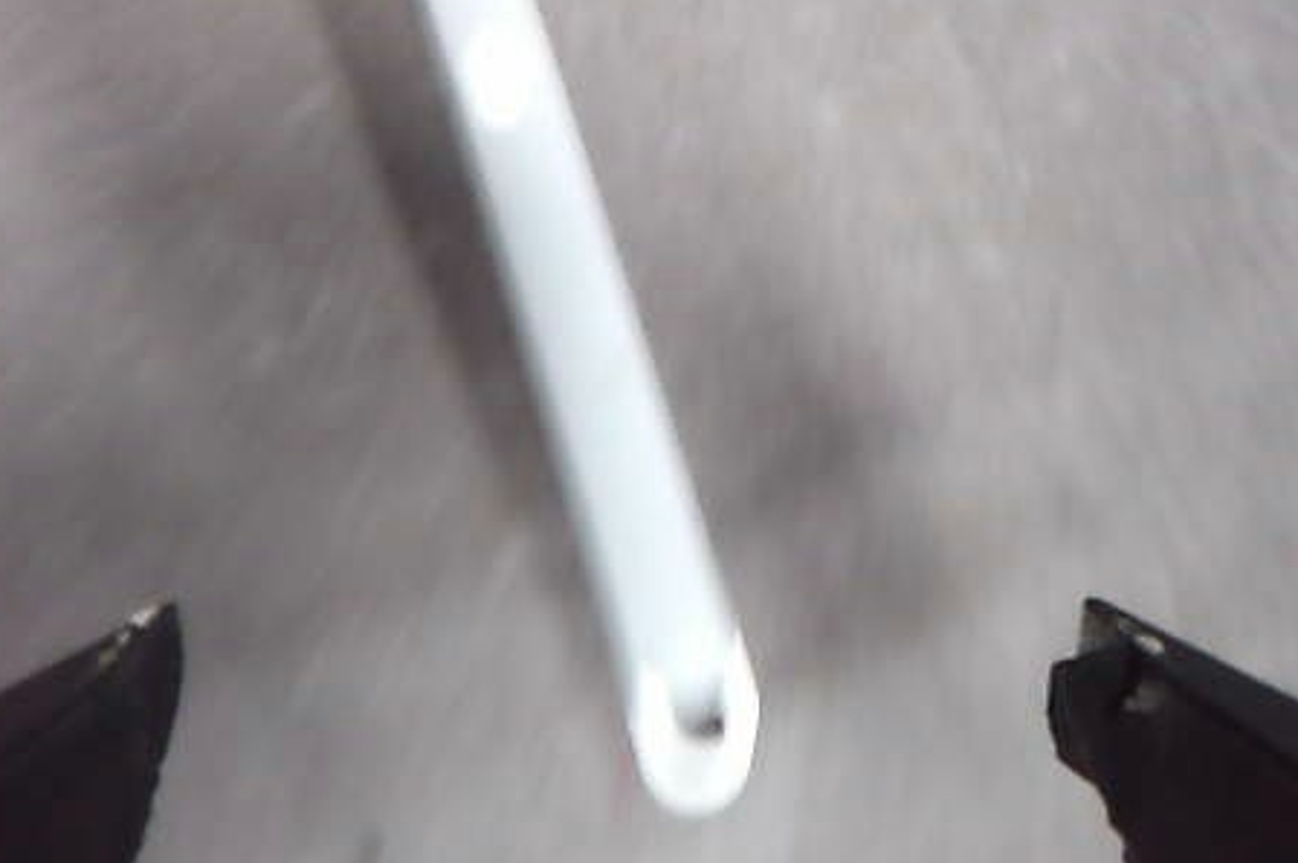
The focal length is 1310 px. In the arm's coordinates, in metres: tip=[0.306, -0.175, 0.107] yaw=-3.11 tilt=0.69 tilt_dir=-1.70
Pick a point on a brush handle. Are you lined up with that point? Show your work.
Brush handle: pixel (688, 687)
Going straight down, the gripper lands at: (562, 721)
Error right in the picture ≈ 0.020 m
Error up in the picture ≈ 0.005 m
Picture right, in the arm's axes = (cos(yaw), sin(yaw)) = (cos(-3.11), sin(-3.11)) = (-1.000, -0.032)
Picture up, in the arm's axes = (-sin(yaw), cos(yaw)) = (0.032, -1.000)
Move = error right * picture right + error up * picture up = 0.020 * (-1.000, -0.032) + 0.005 * (0.032, -1.000) = (-0.020, -0.006) m
New position = tip + move = (0.306, -0.175) + (-0.020, -0.006) = (0.286, -0.181) m
Length of the move = sqrt((-0.020)^2 + (-0.006)^2) = 0.021 m
Lined up (within 0.02 m)? 0.021 >= 0.02, so no
